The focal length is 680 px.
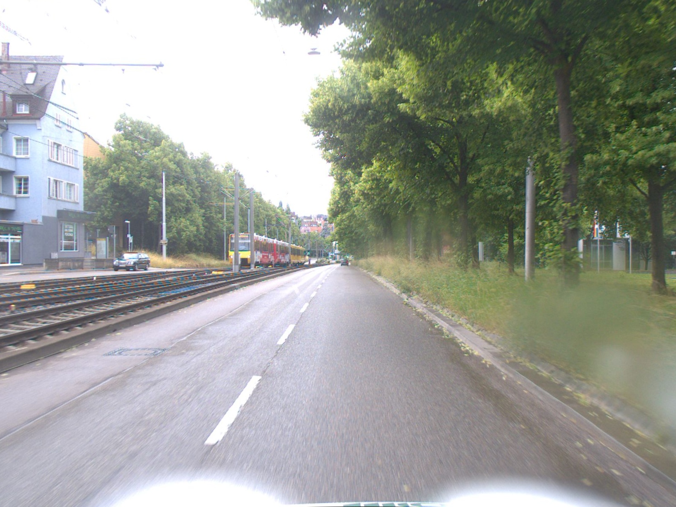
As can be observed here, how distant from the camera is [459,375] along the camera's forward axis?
8.63m

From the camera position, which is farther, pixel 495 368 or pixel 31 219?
pixel 31 219

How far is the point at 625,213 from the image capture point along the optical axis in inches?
1191

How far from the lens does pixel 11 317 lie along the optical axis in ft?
44.8

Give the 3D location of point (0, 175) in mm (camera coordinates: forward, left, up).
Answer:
(56310, 27375, 5991)

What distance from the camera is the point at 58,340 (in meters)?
10.4

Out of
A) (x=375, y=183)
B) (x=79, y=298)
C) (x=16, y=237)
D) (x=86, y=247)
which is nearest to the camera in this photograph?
(x=79, y=298)

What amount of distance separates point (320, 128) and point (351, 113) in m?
1.09

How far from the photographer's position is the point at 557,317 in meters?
8.97

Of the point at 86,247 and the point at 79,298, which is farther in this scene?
the point at 86,247

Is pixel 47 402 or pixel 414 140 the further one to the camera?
pixel 414 140

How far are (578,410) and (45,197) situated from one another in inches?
2276

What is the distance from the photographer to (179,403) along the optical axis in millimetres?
6981

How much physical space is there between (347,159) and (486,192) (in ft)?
31.1

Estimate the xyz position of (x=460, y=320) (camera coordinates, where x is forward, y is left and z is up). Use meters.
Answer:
(14.28, -2.57, -1.35)

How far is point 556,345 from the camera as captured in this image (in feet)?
24.1

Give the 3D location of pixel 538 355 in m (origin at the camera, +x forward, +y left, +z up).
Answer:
(8.84, -2.62, -1.27)

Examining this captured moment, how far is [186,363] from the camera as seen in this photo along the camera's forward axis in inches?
369

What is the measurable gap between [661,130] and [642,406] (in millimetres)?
18521

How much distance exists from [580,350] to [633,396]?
1010 mm

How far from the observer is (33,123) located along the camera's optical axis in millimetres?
56755

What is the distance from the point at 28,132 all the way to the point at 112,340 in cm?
5150

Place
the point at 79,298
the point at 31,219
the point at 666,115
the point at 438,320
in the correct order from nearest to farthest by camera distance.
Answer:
the point at 438,320
the point at 666,115
the point at 79,298
the point at 31,219
